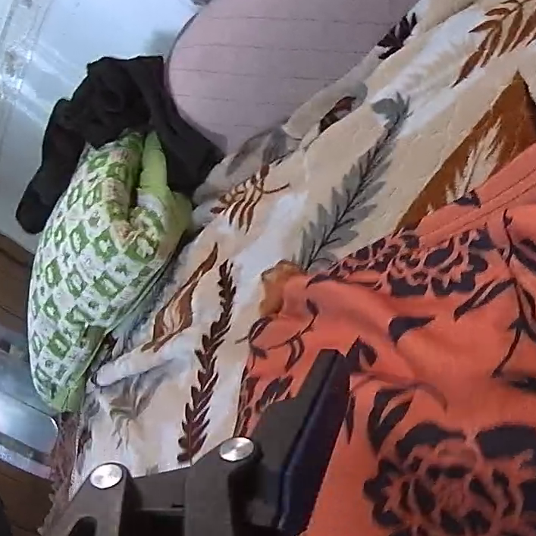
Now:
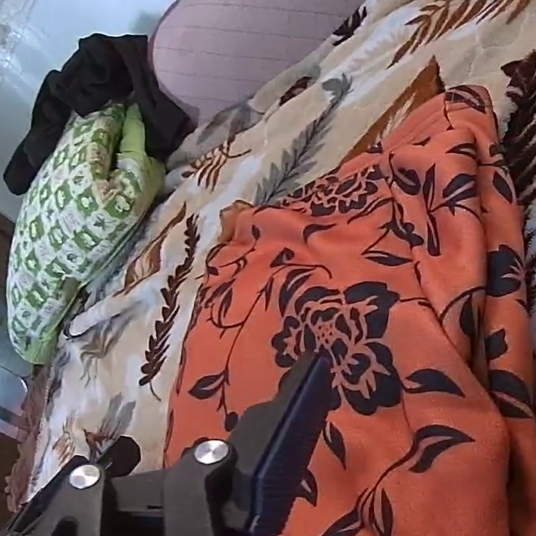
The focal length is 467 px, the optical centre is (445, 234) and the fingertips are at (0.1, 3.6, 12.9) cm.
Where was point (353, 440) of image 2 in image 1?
out of view
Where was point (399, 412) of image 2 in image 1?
out of view
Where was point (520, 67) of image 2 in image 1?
out of view
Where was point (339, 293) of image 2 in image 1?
[467, 438]
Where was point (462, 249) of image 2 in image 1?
out of view
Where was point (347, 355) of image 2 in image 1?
[490, 531]
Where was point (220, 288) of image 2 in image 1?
[273, 384]
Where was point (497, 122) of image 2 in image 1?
out of view
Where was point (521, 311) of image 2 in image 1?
out of view
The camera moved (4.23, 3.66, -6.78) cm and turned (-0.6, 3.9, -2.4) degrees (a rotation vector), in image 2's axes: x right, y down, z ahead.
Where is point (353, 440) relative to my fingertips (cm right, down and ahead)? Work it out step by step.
Match in image 1: out of view, so can't triangulate
Estimated depth ≈ 16.7 cm
Right of the camera ≈ -3.6 cm
Down from the camera ≈ 8.0 cm
Offset = (right, down, depth) − fingertips = (-3.6, 8.0, 16.7) − (0.1, 3.6, 12.9) = (-3.7, 4.4, 3.8) cm
Would closing now pinch that exact spot? no
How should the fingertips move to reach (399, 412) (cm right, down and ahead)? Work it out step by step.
Match in image 1: out of view, so can't triangulate
Estimated depth ≈ 16.8 cm
Right of the camera ≈ -1.7 cm
Down from the camera ≈ 6.7 cm
Offset = (right, down, depth) − fingertips = (-1.7, 6.7, 16.8) − (0.1, 3.6, 12.9) = (-1.8, 3.1, 3.9) cm
Would closing now pinch that exact spot? no
